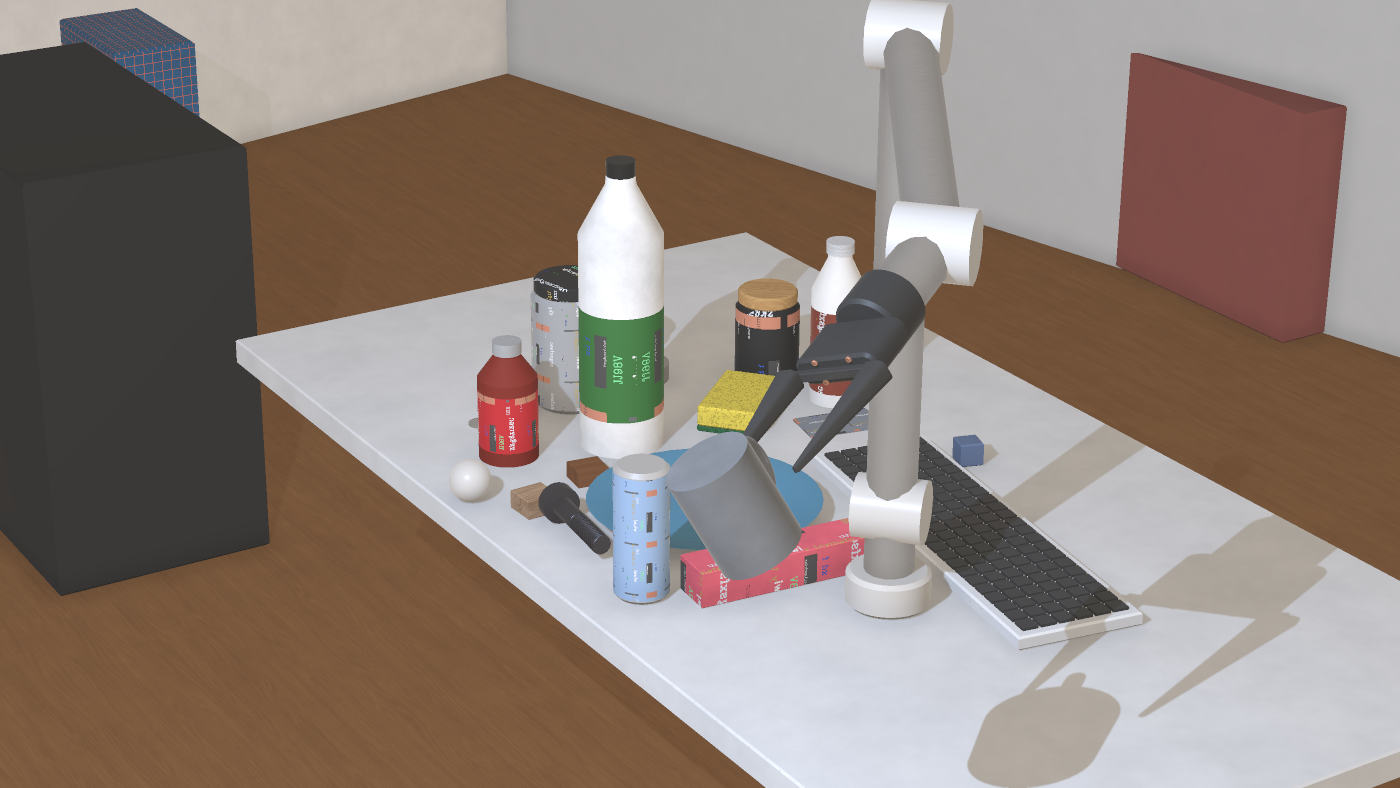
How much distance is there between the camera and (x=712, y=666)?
2509 mm

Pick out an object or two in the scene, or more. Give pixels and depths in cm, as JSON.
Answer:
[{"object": "block", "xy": [527, 500], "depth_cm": 277.7}, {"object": "can", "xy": [641, 529], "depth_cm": 258.2}]

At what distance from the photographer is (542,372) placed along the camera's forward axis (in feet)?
9.871

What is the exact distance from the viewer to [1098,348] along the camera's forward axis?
5351mm

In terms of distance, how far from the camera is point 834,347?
212.4 centimetres

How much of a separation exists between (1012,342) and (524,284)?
2154 millimetres

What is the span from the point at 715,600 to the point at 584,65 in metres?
4.276

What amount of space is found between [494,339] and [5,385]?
5.744ft

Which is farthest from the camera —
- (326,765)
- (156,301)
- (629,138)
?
(629,138)

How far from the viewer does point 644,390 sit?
9.498ft

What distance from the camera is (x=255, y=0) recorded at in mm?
6366

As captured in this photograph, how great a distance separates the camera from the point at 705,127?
6.521 metres

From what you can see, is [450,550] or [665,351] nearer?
[665,351]

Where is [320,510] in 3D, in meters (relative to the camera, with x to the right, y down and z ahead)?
(-0.630, 0.193, 4.672)

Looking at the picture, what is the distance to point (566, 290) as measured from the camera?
2.964 m

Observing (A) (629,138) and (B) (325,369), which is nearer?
(B) (325,369)

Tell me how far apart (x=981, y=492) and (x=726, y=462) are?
2.819 feet

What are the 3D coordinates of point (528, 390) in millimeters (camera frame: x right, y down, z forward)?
(-175, -4, 2872)
